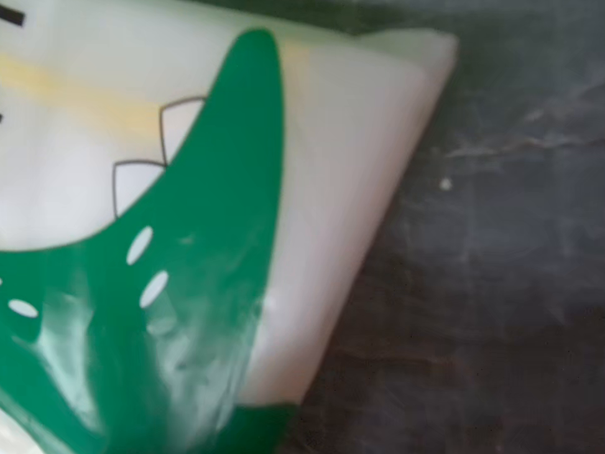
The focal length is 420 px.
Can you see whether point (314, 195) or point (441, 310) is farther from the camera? Point (441, 310)
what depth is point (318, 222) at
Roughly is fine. Roughly 0.08 m
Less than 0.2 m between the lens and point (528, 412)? Yes
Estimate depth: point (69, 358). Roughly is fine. Roughly 0.08 m
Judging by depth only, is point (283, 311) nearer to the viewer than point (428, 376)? Yes
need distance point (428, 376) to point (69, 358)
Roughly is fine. Roughly 0.09 m
